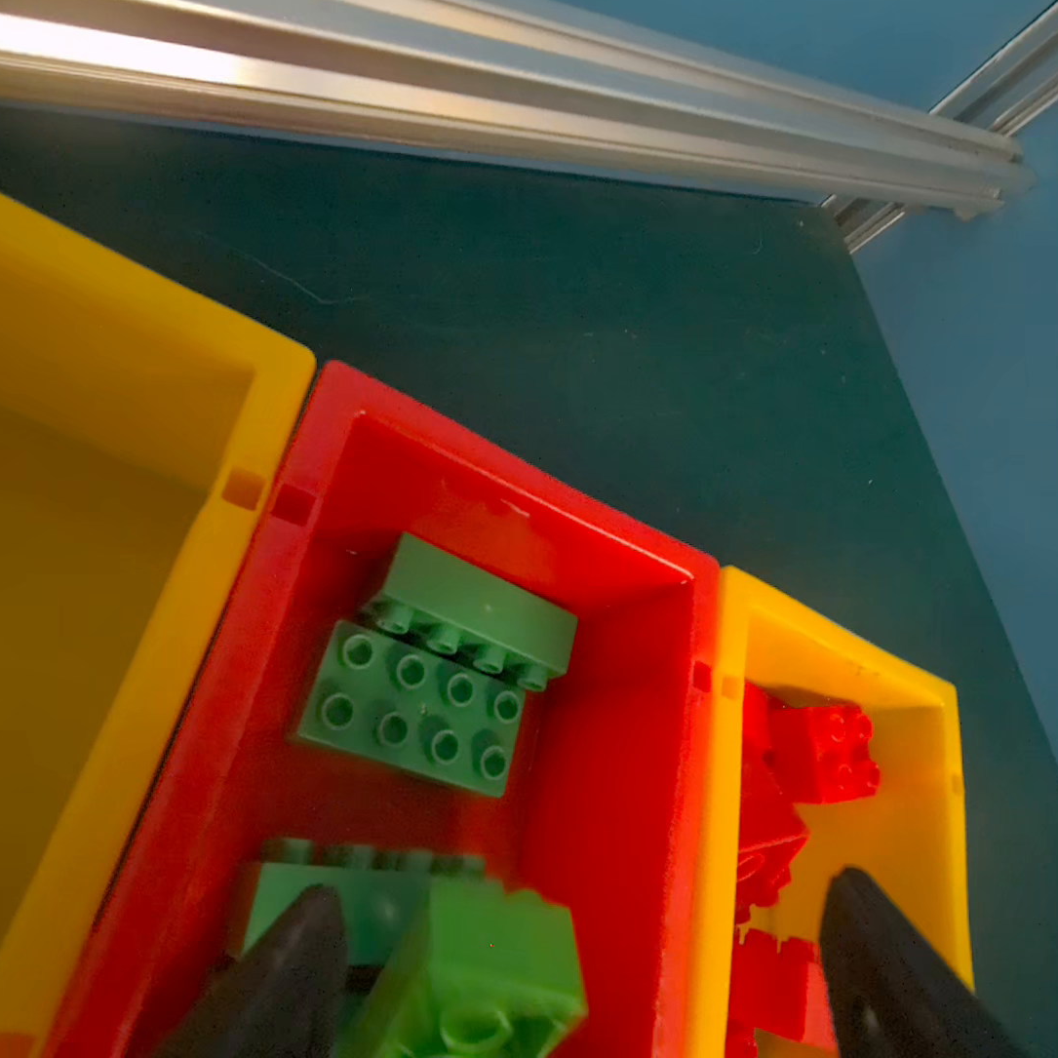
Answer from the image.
The green lego at pixel 442,605 is roughly 2.7 centimetres across.
Of the red lego at pixel 825,767 and the green brick at pixel 383,881, the camera is closer to the green brick.
In the real world, the longest dimension of the green lego at pixel 442,605 is about 6.2 centimetres.
